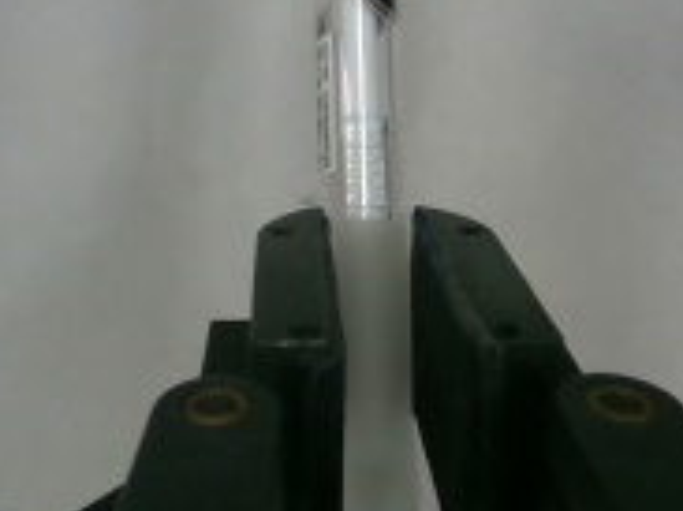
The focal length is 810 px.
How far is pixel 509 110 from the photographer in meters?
0.171

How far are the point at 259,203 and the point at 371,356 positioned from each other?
7.0 cm

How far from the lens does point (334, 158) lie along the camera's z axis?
9.4 centimetres

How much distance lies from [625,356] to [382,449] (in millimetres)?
89

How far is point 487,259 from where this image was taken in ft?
0.290

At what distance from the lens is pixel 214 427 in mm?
65

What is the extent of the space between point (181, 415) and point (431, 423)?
0.097ft

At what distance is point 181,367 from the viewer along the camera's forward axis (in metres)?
0.145

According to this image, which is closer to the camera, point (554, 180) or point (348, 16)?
point (348, 16)

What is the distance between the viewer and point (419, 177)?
6.43 inches

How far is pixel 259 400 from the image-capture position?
68mm

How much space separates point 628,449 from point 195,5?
13.0 cm

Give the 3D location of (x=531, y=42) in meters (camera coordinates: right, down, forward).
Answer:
(0.041, -0.046, 0.176)

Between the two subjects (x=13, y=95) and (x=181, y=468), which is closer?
(x=181, y=468)

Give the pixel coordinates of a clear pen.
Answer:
[356,91]

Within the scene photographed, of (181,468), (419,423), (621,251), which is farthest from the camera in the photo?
(621,251)

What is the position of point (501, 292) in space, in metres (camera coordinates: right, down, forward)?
(0.016, 0.004, 0.081)

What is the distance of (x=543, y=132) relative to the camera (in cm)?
17.1
